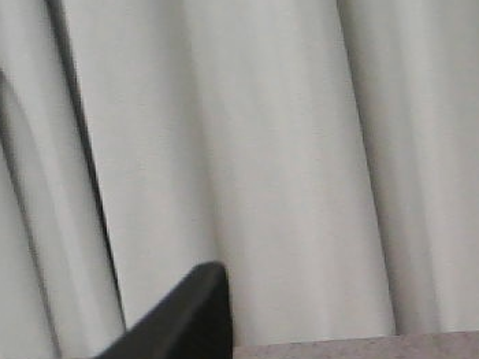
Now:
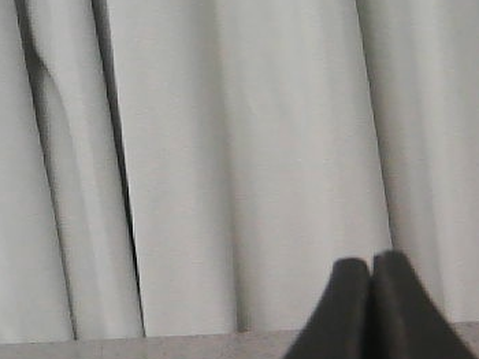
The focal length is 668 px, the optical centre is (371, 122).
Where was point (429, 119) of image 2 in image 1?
[419, 124]
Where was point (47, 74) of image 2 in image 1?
[4, 81]
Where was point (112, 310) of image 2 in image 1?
[94, 327]
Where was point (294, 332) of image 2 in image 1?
[284, 346]
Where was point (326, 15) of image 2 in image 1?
[306, 17]
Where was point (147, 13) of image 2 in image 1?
[110, 18]
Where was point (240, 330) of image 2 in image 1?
hidden
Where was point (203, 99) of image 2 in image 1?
[177, 108]
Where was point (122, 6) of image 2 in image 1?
[82, 11]
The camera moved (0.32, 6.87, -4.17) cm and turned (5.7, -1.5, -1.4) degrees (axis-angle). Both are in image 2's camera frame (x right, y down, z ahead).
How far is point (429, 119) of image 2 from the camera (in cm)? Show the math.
In image 1: (419, 124)
Lens distortion: small
With the camera's turn undone = (419, 124) rotated by (-5.7, 1.5, 1.4) degrees = (436, 192)
Parallax in y = 192 - 119 = 73 px
Pixels from centre = 192 - 122 = 70 px
Depth = (focal length * move down - pixels from centre * move ahead) / parallax = (668 * 6.87 - 70 * (-4.17)) / 73 = (4589.16 - (-291.9)) / 73 = 4881.06 / 73 = 66.9 cm
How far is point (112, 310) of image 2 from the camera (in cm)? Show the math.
In image 1: (94, 327)
Lens distortion: small
With the camera's turn undone = (94, 327) rotated by (-5.7, 1.5, 1.4) degrees = (99, 393)
Parallax in y = 393 - 310 = 83 px
Pixels from centre = 393 - 122 = 271 px
Depth = (focal length * move down - pixels from centre * move ahead) / parallax = (668 * 6.87 - 271 * (-4.17)) / 83 = (4589.16 - (-1130.07)) / 83 = 5719.23 / 83 = 68.9 cm
